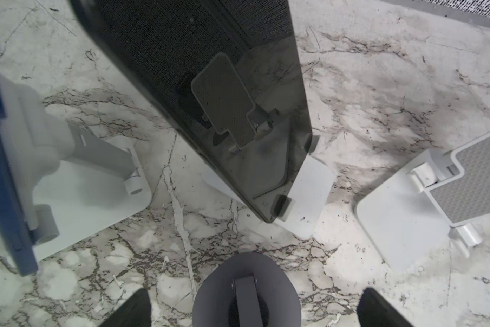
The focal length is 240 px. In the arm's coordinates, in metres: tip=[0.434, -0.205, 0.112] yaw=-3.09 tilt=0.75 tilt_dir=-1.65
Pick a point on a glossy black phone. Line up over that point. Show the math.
Glossy black phone: at (190, 61)
Going straight down, the gripper lands at: (235, 270)
Gap right in the picture ≈ -0.023 m
Gap up in the picture ≈ 0.071 m
Picture right, in the arm's axes = (cos(yaw), sin(yaw)) = (cos(-3.09), sin(-3.09)) = (-0.999, -0.052)
Picture up, in the arm's axes = (-sin(yaw), cos(yaw)) = (0.052, -0.999)
Move = gap right × picture right + gap up × picture up = -0.023 × (-0.999, -0.052) + 0.071 × (0.052, -0.999) = (0.027, -0.070) m
Goal = tip + move = (0.434, -0.205) + (0.027, -0.070) = (0.461, -0.275) m
Distance to move = √(0.027² + (-0.070)²) = 0.075 m
Lined up before moving (within 0.02 m)? 0.075 ≥ 0.02, so no
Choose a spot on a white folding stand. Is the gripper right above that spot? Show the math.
White folding stand: at (96, 188)
Going straight down, the gripper lands at: (235, 270)
Gap right in the picture ≈ -0.116 m
Gap up in the picture ≈ 0.062 m
Picture right, in the arm's axes = (cos(yaw), sin(yaw)) = (cos(-3.09), sin(-3.09)) = (-0.999, -0.052)
Picture up, in the arm's axes = (-sin(yaw), cos(yaw)) = (0.052, -0.999)
Move = gap right × picture right + gap up × picture up = -0.116 × (-0.999, -0.052) + 0.062 × (0.052, -0.999) = (0.119, -0.056) m
Goal = tip + move = (0.434, -0.205) + (0.119, -0.056) = (0.553, -0.261) m
Distance to move = √(0.119² + (-0.056)²) = 0.132 m
Lined up (within 0.02 m)? 0.132 ≥ 0.02, so no
